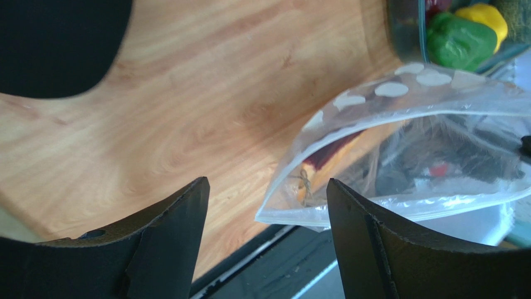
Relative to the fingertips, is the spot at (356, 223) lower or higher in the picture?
lower
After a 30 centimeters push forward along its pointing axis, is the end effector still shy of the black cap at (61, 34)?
no
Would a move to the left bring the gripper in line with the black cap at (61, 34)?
yes
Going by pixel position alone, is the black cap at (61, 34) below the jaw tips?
no
